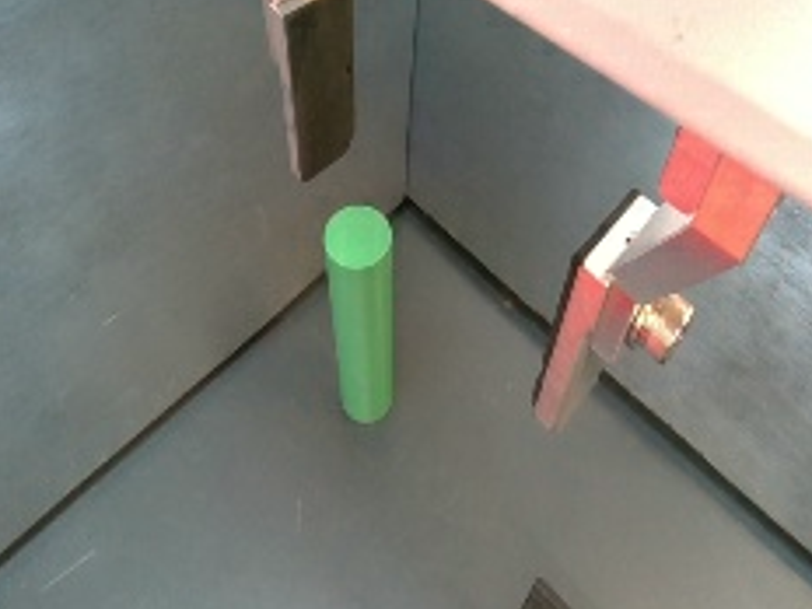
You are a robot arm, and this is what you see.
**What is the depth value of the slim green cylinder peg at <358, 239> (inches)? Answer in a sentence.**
The slim green cylinder peg at <358, 239> has a depth from the camera of 10.2in.

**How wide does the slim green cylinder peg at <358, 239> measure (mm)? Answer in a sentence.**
The slim green cylinder peg at <358, 239> is approximately 28mm in width.

